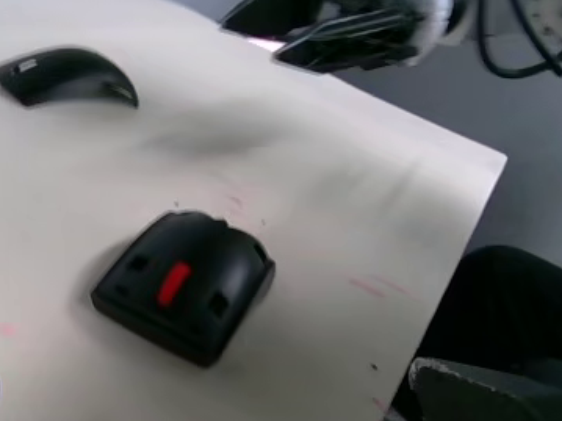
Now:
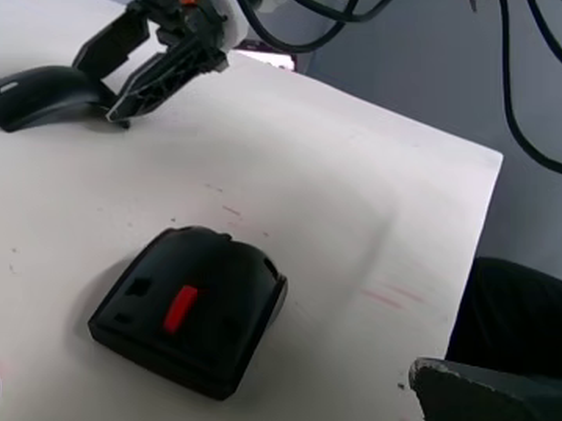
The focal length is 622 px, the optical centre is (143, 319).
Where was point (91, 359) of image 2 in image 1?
[92, 325]
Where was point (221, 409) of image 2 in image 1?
[205, 374]
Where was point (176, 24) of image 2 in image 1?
moved
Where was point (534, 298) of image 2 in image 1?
[532, 298]
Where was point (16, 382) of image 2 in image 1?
[25, 342]
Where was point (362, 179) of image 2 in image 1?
[363, 173]
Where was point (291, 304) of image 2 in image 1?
[279, 286]
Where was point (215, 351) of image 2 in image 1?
[202, 323]
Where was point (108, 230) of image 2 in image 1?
[115, 211]
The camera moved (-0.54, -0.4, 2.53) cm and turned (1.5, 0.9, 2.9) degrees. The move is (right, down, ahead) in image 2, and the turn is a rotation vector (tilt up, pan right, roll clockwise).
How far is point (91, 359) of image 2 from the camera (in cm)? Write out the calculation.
Match in image 1: (92, 325)
Lens distortion: small
Corrected for the turn = (92, 325) rotated by (-1.5, -0.9, -2.9) degrees = (83, 344)
Shift in y = 344 - 359 = -15 px
Pixels from centre = 344 - 319 = 25 px
Depth = (focal length · move down - pixels from centre · move ahead) / shift = (622 · (-0.4) - 25 · 2.53) / (-15) = (-248.8 - 63.25) / (-15) = -312.05 / (-15) = 20.8 cm
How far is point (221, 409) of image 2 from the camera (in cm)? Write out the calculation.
Match in image 1: (205, 374)
Lens distortion: small
Corrected for the turn = (205, 374) rotated by (-1.5, -0.9, -2.9) degrees = (198, 387)
Shift in x = 198 - 221 = -23 px
Pixels from centre = 198 - 143 = 55 px
Depth = (focal length · move right - pixels from centre · move ahead) / shift = (622 · (-0.54) - 55 · 2.53) / (-23) = (-335.88 - 139.15) / (-23) = -475.03 / (-23) = 20.7 cm
